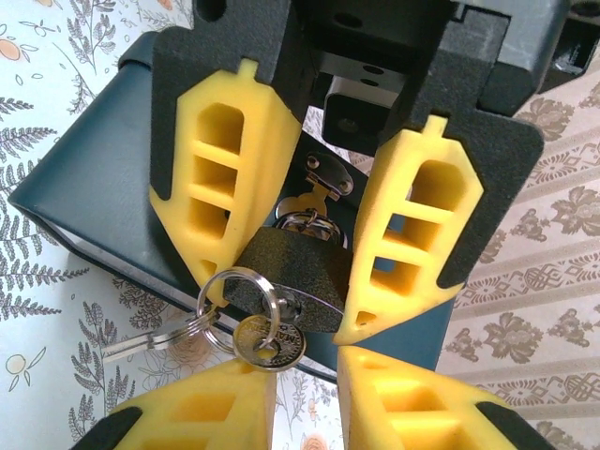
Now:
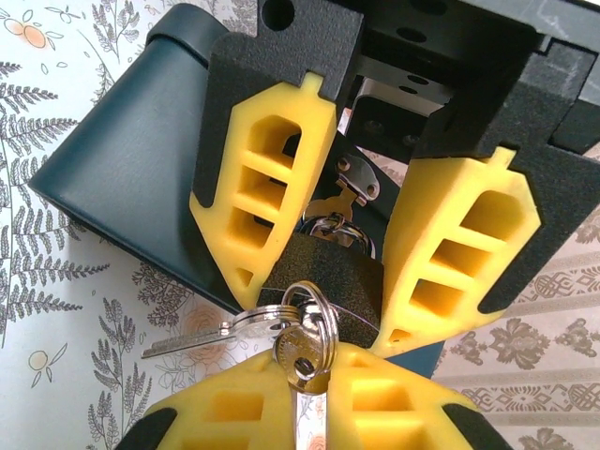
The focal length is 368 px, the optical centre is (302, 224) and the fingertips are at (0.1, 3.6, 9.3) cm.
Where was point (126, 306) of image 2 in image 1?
[106, 309]
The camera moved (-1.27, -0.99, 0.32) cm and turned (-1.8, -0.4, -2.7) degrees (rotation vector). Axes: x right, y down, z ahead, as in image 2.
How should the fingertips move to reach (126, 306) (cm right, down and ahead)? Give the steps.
In image 1: (106, 309)
Lens distortion: small
Corrected for the turn = (106, 309) rotated by (1.8, 0.4, 2.7) degrees = (107, 287)
Shift in x = 107 - 126 = -19 px
Pixels from centre = 107 - 302 = -195 px
Depth = (focal length * move right - pixels from centre * move ahead) / shift = (368 * (-1.27) - (-195) * 0.32) / (-19) = (-467.36 - (-62.4)) / (-19) = -404.96 / (-19) = 21.3 cm
Right of the camera = (x - centre x) * depth / focal length = (126 - 302) * 21.3 / 368 = -10.2 cm
Down from the camera = (y - centre y) * depth / focal length = (306 - 224) * 21.3 / 368 = 4.7 cm
Offset = (right, down, depth) - fingertips = (-10.2, 4.7, 21.3) - (0.1, 3.6, 9.3) = (-10.3, 1.1, 12.0) cm
Between the fingers? no
